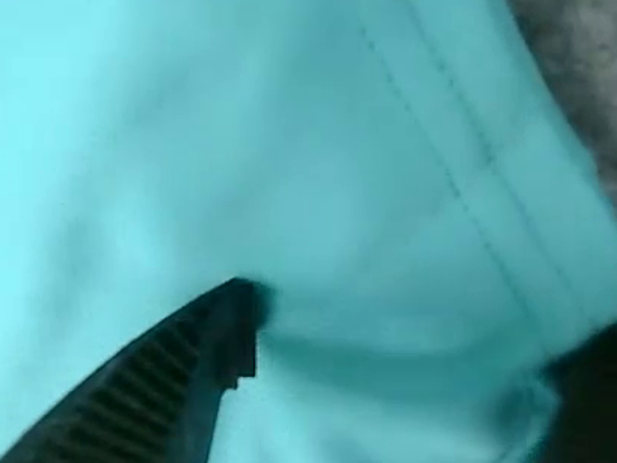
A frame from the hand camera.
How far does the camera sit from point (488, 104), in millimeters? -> 102 mm
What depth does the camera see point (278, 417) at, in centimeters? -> 12.9 cm
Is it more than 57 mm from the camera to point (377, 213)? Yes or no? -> yes
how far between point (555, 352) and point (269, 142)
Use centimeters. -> 5.8 cm
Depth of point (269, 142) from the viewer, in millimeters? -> 112 mm
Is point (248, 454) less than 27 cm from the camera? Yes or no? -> yes
